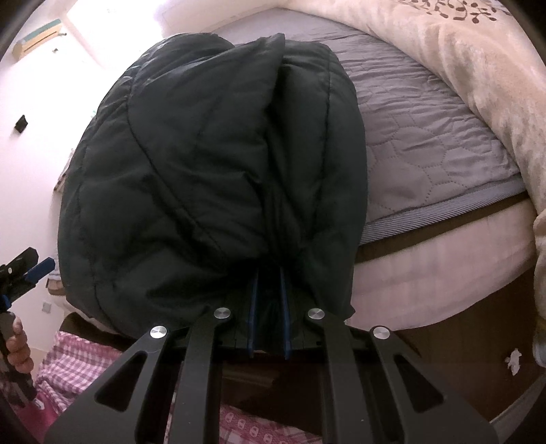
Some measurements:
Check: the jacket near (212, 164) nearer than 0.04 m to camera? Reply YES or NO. NO
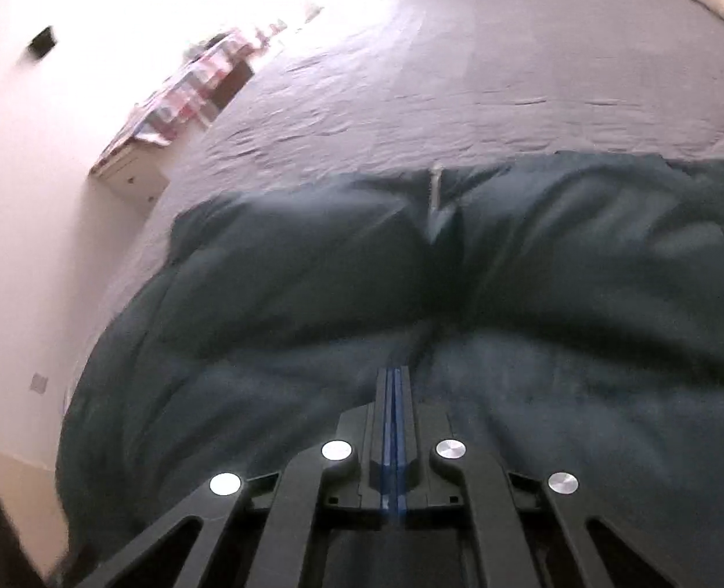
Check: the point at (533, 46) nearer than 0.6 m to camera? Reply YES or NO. YES
